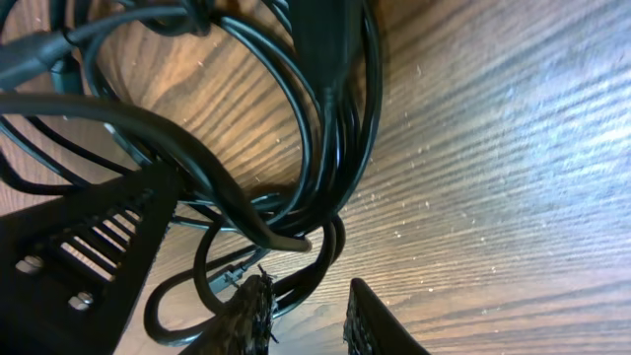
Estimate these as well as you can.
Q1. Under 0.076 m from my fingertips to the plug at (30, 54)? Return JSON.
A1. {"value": false}

